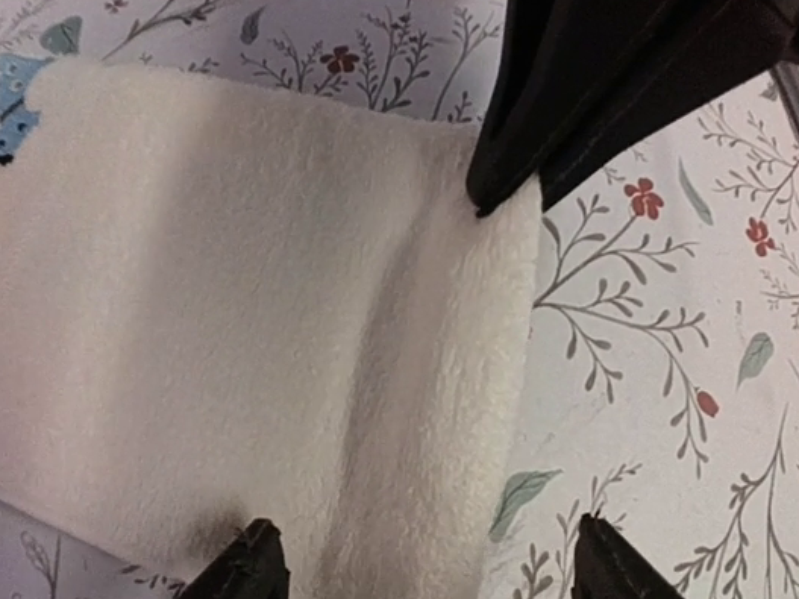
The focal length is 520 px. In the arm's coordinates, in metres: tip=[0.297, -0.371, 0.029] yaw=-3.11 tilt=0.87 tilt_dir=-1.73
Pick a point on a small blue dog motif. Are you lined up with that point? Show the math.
Small blue dog motif: pixel (3, 103)
Where the gripper would land if lowered straight down: (430, 546)
Offset right in the picture ~ -0.144 m
Offset up in the picture ~ 0.118 m
Picture right, in the arm's axes = (cos(yaw), sin(yaw)) = (cos(-3.11), sin(-3.11)) = (-1.000, -0.032)
Picture up, in the arm's axes = (-sin(yaw), cos(yaw)) = (0.032, -1.000)
Move = offset right * picture right + offset up * picture up = -0.144 * (-1.000, -0.032) + 0.118 * (0.032, -1.000) = (0.148, -0.113) m
Goal = tip + move = (0.297, -0.371) + (0.148, -0.113) = (0.445, -0.484) m
Length of the move = sqrt(0.148**2 + (-0.113)**2) = 0.186 m
Lined up (within 0.02 m)? 0.186 >= 0.02, so no
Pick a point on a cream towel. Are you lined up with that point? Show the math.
Cream towel: pixel (237, 307)
Where the gripper would land if lowered straight down: (430, 546)
Offset right in the picture ~ -0.045 m
Offset up in the picture ~ 0.054 m
Picture right, in the arm's axes = (cos(yaw), sin(yaw)) = (cos(-3.11), sin(-3.11)) = (-1.000, -0.032)
Picture up, in the arm's axes = (-sin(yaw), cos(yaw)) = (0.032, -1.000)
Move = offset right * picture right + offset up * picture up = -0.045 * (-1.000, -0.032) + 0.054 * (0.032, -1.000) = (0.047, -0.053) m
Goal = tip + move = (0.297, -0.371) + (0.047, -0.053) = (0.344, -0.424) m
Length of the move = sqrt(0.047**2 + (-0.053)**2) = 0.071 m
Lined up (within 0.02 m)? 0.071 >= 0.02, so no
